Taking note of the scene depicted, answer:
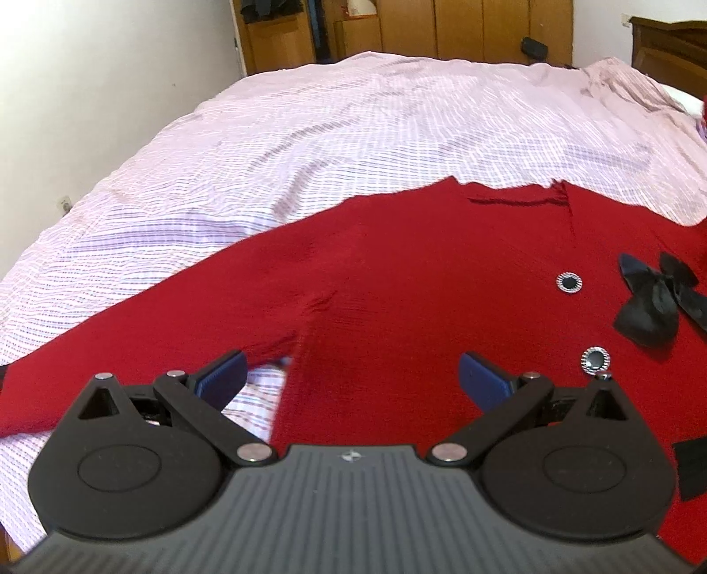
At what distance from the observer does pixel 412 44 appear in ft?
6.564

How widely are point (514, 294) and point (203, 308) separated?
0.242 metres

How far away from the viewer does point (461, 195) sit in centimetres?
33.3

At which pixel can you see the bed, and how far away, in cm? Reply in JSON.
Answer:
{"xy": [353, 132], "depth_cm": 50.0}

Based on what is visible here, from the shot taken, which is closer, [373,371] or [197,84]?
[373,371]

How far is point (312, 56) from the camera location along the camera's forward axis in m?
2.332

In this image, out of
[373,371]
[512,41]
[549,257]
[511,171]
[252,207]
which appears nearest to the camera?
[373,371]

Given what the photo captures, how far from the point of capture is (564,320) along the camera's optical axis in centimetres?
20.9

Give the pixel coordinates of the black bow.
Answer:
(650, 309)

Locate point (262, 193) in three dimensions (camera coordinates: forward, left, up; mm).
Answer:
(350, 102, 98)

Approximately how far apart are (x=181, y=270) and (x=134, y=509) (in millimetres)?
274

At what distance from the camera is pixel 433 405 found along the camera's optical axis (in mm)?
180

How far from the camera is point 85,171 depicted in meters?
1.201

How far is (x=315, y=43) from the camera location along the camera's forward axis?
230.2 cm

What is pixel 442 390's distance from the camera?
18.7 centimetres

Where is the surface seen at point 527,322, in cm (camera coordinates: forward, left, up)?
(21.4, -12.4, -3.0)

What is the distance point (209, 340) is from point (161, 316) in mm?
62

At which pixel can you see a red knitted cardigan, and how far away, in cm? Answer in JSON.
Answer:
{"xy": [420, 282], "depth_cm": 25.2}

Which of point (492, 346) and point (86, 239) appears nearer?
point (492, 346)

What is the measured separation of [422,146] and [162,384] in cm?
43.6
